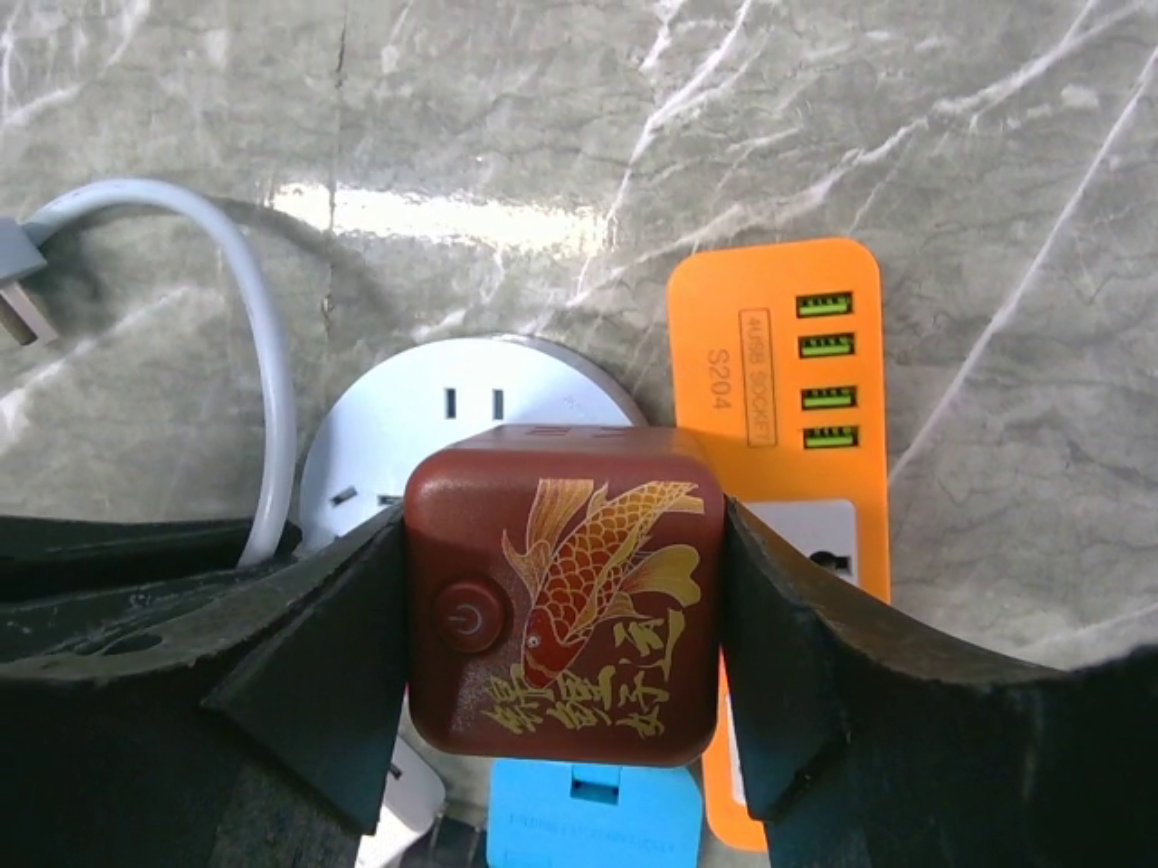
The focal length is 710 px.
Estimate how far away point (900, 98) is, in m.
0.183
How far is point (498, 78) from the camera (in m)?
0.197
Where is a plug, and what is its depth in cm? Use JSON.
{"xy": [26, 311], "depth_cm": 21.6}
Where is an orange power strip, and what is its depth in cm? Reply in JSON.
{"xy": [778, 335], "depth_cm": 16.5}
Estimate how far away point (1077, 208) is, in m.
0.181
